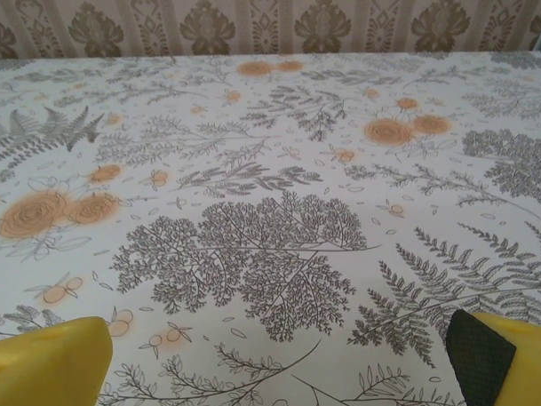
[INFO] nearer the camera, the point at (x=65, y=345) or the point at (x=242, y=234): the point at (x=65, y=345)
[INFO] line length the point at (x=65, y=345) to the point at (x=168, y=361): 10.5 cm
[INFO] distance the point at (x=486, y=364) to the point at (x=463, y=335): 0.9 cm
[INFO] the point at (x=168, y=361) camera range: 17.0 cm
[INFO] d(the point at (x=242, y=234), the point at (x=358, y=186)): 9.3 cm
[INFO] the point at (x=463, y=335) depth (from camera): 8.7 cm
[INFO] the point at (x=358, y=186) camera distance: 25.2 cm
